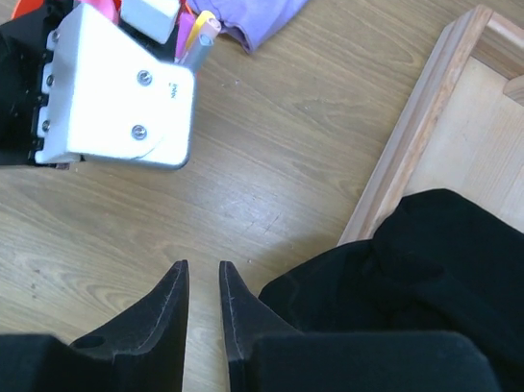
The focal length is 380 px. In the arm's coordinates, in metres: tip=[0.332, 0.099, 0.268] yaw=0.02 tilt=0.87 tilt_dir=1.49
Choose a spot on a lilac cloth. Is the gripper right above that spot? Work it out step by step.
Lilac cloth: at (253, 13)
Going straight down, the gripper lands at: (186, 237)
Offset right in the image ≈ 0.065 m
Offset up in the image ≈ 0.218 m
Image right, in the arm's axes = (cos(yaw), sin(yaw)) = (cos(0.02), sin(0.02)) = (1.000, 0.020)
Image up, in the arm's axes = (-sin(yaw), cos(yaw)) = (-0.020, 1.000)
Move = offset right * image right + offset up * image up = 0.065 * (1.000, 0.020) + 0.218 * (-0.020, 1.000) = (0.061, 0.219) m
New position = tip + move = (0.332, 0.099) + (0.061, 0.219) = (0.393, 0.318) m
Length of the move = sqrt(0.061^2 + 0.219^2) = 0.227 m
Lined up (within 0.02 m)? 0.227 >= 0.02, so no
